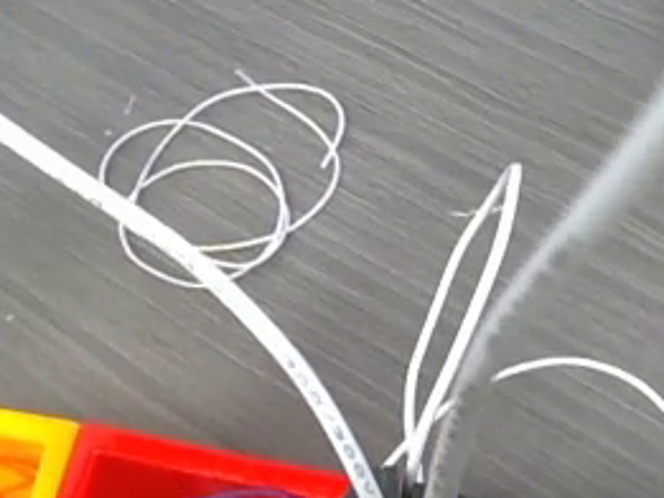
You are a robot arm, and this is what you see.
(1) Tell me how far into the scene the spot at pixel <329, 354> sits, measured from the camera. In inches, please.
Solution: 16.6 in
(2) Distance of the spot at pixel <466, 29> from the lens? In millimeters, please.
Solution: 480 mm
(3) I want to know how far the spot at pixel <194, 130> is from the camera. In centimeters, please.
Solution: 49.3 cm
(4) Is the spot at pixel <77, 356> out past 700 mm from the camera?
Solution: No
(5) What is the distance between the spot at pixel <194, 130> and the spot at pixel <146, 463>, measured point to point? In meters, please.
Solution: 0.204 m
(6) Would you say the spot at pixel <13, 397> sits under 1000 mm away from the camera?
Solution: Yes
